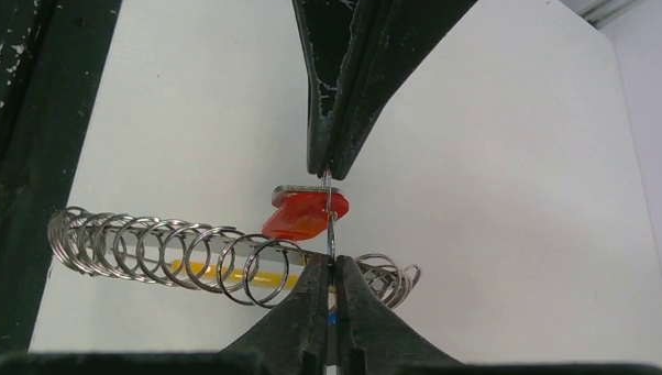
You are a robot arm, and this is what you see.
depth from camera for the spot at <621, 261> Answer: That's 56.8 cm.
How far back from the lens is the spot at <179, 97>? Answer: Approximately 31.4 cm.
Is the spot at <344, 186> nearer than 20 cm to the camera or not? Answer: nope
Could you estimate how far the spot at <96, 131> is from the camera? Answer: It's 27.7 cm away.
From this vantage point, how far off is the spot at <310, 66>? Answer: Roughly 11.1 cm from the viewpoint.
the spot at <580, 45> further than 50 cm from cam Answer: yep
